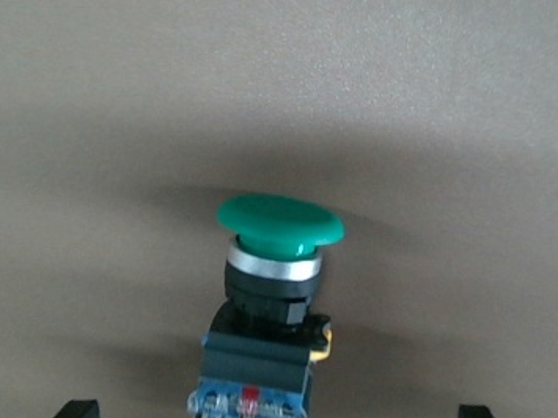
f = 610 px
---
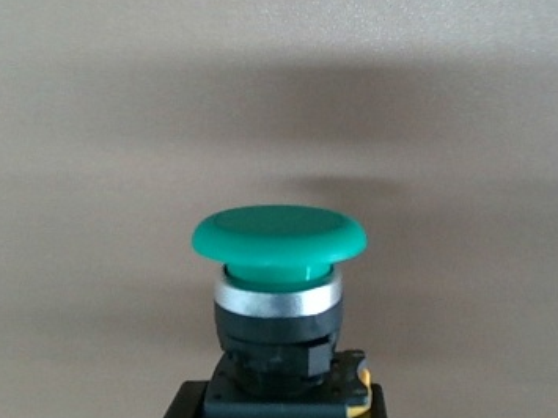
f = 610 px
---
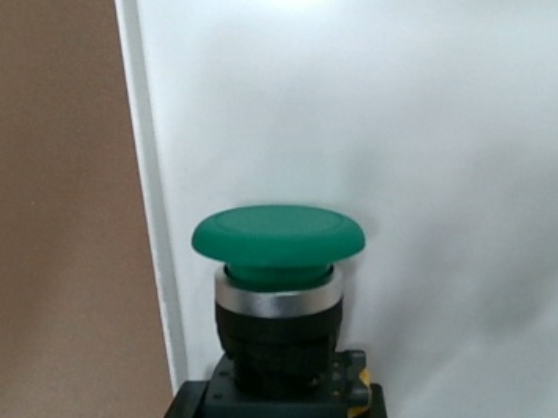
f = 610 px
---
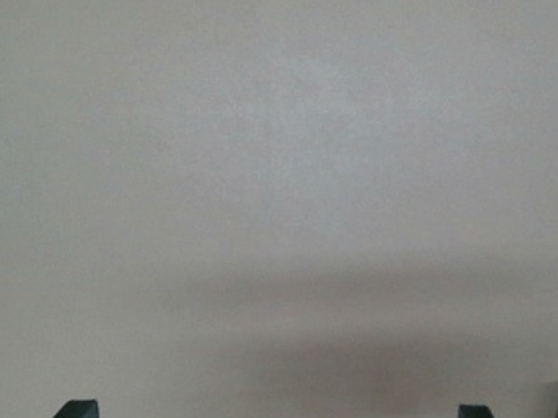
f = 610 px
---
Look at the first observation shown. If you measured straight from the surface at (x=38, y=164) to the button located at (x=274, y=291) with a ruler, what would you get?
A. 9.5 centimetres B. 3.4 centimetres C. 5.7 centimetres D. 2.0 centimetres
A.
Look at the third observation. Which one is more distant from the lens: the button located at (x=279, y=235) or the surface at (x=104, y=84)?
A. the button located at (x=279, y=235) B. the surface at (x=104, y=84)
B.
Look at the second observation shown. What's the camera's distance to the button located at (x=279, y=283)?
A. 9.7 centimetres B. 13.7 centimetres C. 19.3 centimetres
B.
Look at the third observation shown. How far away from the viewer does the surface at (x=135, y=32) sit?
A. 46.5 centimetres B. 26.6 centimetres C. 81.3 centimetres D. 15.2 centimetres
D.
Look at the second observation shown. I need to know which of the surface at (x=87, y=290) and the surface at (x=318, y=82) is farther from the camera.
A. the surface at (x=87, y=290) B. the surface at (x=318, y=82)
A.
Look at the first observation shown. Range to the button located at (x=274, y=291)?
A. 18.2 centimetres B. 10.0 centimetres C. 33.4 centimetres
A.
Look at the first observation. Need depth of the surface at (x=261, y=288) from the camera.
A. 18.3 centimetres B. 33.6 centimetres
A.
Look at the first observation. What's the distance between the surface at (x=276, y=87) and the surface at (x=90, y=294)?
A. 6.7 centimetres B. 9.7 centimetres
B.
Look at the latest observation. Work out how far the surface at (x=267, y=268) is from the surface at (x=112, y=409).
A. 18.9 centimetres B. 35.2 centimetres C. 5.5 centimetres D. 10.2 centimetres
A.
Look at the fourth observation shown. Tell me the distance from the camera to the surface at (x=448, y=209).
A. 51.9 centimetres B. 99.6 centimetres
A.
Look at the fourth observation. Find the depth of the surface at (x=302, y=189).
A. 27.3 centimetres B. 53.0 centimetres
B.
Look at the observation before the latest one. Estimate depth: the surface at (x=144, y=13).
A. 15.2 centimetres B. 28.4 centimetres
A.
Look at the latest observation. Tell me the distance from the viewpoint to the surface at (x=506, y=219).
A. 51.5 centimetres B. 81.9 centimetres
A.
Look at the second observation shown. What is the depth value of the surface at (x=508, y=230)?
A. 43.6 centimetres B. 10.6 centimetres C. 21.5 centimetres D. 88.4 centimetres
C.
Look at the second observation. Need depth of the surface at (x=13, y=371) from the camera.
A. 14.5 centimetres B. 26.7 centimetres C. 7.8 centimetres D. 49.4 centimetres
B.
